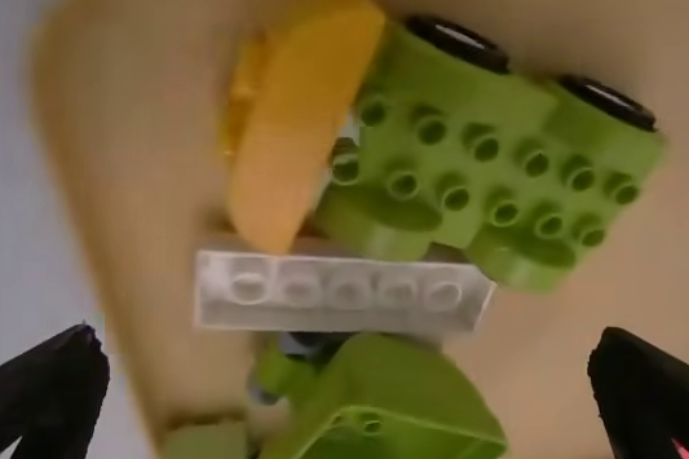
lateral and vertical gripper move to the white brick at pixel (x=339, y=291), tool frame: left 0.1 in, then down 1.3 in
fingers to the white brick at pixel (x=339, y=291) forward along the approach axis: 2.3 in
